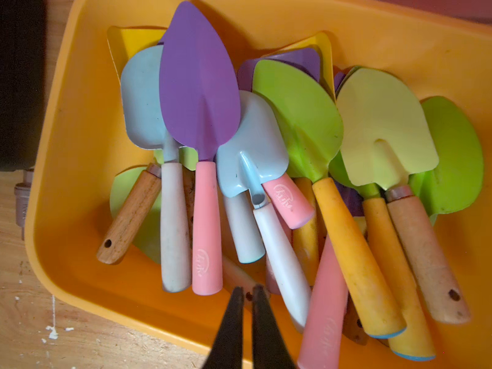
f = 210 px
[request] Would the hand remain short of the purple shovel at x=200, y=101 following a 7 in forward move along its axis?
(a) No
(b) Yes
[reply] a
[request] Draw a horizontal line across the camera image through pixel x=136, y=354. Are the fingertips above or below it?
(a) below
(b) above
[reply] b
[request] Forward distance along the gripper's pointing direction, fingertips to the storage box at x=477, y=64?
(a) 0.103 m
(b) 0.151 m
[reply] a
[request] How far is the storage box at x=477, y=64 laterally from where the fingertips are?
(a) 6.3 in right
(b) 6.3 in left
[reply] a
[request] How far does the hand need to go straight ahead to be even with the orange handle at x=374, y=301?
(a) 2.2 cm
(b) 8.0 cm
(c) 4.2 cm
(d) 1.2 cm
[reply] a
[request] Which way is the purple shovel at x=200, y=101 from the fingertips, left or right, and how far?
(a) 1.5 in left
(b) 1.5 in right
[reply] a
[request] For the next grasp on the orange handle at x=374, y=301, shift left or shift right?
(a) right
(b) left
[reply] a
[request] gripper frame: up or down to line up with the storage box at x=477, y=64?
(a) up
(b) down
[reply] a
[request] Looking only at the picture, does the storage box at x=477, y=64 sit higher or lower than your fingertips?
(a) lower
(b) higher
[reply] b
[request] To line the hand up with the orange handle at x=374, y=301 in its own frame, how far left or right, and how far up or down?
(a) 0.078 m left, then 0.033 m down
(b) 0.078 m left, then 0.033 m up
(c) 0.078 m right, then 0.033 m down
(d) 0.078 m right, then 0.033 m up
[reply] c
